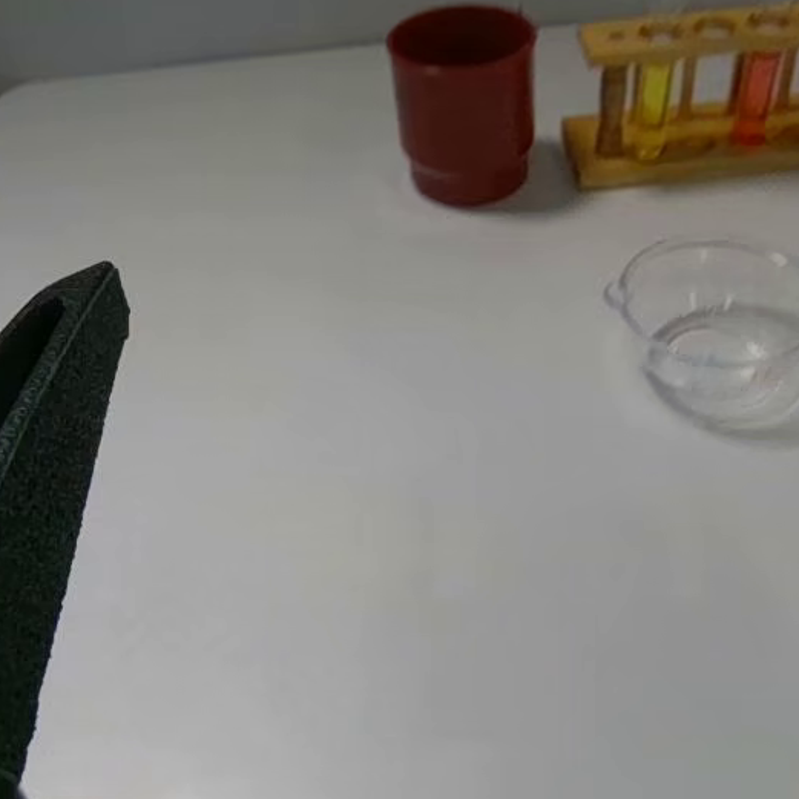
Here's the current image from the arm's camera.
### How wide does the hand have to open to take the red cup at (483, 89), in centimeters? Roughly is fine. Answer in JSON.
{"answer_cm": 7}

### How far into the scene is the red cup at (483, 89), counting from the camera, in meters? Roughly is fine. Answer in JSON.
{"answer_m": 0.51}

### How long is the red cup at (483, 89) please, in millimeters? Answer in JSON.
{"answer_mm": 114}

